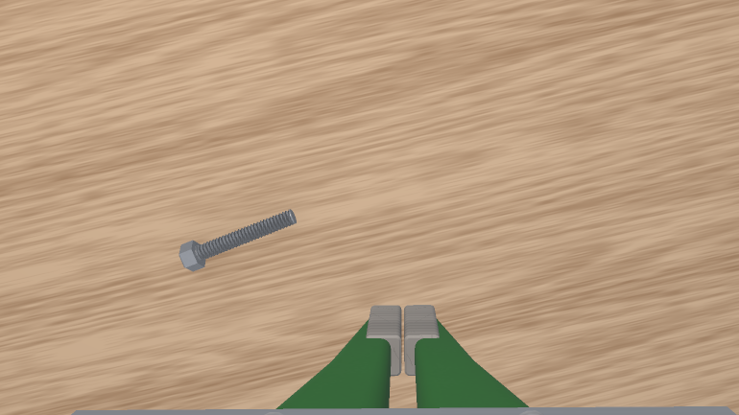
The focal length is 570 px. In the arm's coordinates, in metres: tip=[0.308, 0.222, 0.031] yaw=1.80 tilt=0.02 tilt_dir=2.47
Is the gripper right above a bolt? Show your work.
Bolt: pixel (200, 253)
Spot straight below the gripper: (401, 292)
Error right in the picture ≈ -0.060 m
Error up in the picture ≈ 0.014 m
Picture right, in the arm's axes = (cos(yaw), sin(yaw)) = (cos(1.80), sin(1.80)) = (-0.227, 0.974)
Picture up, in the arm's axes = (-sin(yaw), cos(yaw)) = (-0.974, -0.227)
Move = error right × picture right + error up × picture up = -0.060 × (-0.227, 0.974) + 0.014 × (-0.974, -0.227) = (0.000, -0.062) m
New position = tip + move = (0.308, 0.222) + (0.000, -0.062) = (0.308, 0.160) m
Distance to move = √(0.000² + (-0.062)²) = 0.062 m
Lined up (within 0.02 m)? 0.062 ≥ 0.02, so no
